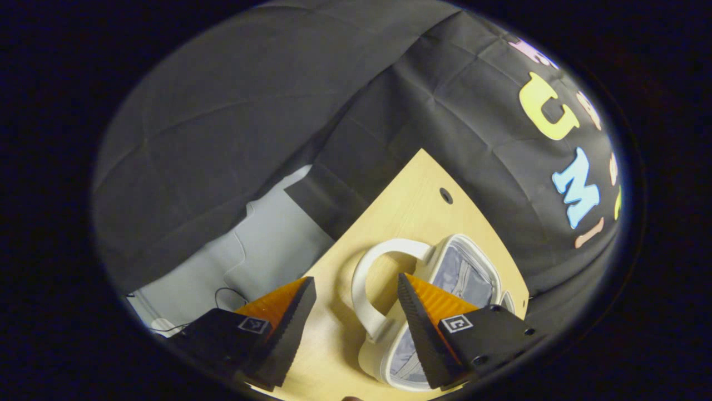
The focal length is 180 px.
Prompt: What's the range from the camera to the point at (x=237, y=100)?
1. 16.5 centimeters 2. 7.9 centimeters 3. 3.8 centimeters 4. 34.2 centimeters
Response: 4

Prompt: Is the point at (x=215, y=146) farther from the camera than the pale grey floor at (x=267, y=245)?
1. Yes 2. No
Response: 2

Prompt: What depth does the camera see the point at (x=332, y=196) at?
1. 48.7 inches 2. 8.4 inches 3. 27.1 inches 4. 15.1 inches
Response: 1

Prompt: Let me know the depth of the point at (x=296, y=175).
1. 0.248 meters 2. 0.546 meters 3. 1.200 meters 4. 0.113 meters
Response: 3

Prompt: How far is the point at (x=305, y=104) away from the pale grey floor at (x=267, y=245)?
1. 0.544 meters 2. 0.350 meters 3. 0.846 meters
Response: 3

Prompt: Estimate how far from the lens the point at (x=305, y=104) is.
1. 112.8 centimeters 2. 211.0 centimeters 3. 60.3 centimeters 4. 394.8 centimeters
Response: 3

